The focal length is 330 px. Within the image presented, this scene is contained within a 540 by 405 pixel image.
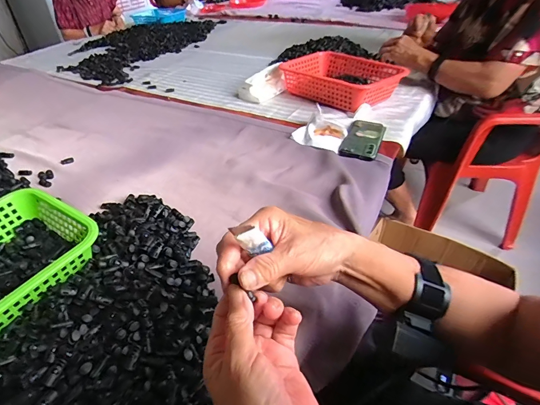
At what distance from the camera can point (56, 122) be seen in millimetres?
953

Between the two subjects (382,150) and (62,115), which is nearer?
(382,150)

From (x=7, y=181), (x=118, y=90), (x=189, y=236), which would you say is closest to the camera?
(x=189, y=236)

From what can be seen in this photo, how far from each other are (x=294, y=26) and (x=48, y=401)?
2.192m

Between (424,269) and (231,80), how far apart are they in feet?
3.338

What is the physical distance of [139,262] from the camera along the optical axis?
17.65 inches

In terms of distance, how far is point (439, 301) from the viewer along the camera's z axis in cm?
34.0

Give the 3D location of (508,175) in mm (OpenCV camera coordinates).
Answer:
(782, -90, 1194)

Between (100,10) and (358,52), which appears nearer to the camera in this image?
(358,52)

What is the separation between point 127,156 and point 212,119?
10.42 inches

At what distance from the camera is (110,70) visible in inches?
52.59

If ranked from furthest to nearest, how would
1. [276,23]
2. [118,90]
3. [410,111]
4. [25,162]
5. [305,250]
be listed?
[276,23]
[118,90]
[410,111]
[25,162]
[305,250]

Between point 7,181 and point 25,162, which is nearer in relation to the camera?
point 7,181

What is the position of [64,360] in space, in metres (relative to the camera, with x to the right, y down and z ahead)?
(-0.219, 0.169, 0.336)

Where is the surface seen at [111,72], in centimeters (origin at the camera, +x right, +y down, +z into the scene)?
(-65.2, -53.2, 131.1)

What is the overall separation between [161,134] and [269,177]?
0.359m

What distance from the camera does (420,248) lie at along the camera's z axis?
1131mm

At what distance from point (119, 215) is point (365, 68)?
88.1 cm

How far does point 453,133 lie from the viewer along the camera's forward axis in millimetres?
1221

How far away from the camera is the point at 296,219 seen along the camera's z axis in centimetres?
30.0

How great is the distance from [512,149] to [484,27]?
0.382 metres

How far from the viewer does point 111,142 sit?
831mm

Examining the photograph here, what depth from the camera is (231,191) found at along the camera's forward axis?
64.8 cm
